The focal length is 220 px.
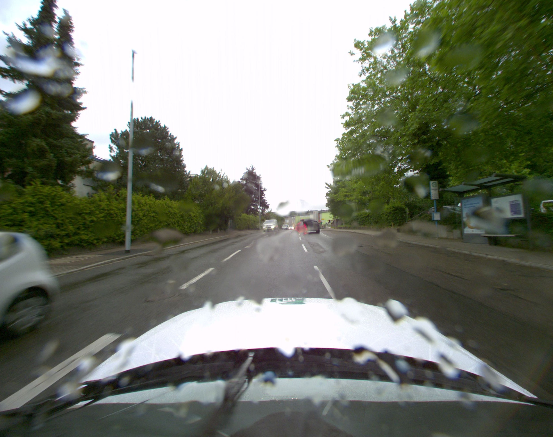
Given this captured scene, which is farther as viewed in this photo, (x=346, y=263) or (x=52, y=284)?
(x=346, y=263)

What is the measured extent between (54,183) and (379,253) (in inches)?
588

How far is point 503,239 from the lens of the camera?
9.13 metres

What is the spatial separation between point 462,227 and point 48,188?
1916cm

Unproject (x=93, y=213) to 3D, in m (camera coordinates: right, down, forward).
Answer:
(-9.15, -0.24, 11.29)

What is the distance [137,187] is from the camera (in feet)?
67.3

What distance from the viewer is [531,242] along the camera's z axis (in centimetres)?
779

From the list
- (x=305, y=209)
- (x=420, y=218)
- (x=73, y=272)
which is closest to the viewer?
(x=73, y=272)

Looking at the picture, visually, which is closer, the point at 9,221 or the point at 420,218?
the point at 9,221

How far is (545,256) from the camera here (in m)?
6.63

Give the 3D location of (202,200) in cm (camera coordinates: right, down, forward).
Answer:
(-882, -211, 2646)

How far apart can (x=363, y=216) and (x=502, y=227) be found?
695 inches

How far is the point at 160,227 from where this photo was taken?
17.0 m

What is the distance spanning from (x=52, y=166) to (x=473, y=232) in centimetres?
1945

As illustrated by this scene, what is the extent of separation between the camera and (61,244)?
3.79 meters

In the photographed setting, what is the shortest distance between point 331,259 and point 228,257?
403 centimetres

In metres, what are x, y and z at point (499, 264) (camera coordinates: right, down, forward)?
(7.07, 1.43, 6.59)

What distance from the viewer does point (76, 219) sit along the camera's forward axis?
10431mm

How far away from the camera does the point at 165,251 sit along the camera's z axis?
11823 millimetres

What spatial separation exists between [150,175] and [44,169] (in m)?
12.3

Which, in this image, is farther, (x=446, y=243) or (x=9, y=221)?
(x=446, y=243)

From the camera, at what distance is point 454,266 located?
650 cm

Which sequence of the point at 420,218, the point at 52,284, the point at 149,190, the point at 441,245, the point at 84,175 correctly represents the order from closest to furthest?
the point at 52,284 < the point at 441,245 < the point at 84,175 < the point at 420,218 < the point at 149,190
